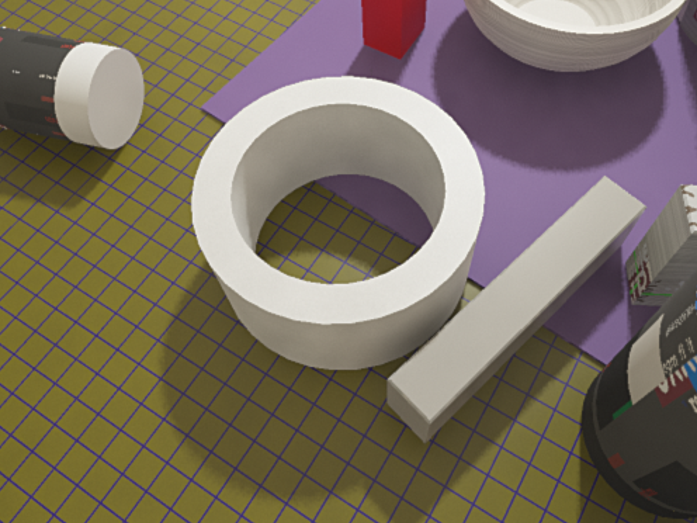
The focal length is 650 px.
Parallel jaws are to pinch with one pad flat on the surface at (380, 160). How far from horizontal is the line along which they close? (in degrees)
Around 0°

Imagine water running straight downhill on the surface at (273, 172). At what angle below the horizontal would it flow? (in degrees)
Around 90°

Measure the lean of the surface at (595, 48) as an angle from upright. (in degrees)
Around 5°

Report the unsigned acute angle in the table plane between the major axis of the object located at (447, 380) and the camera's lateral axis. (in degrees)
Around 42°

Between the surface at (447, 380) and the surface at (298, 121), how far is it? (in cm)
Around 11 centimetres

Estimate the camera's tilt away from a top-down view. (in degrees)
Around 27°

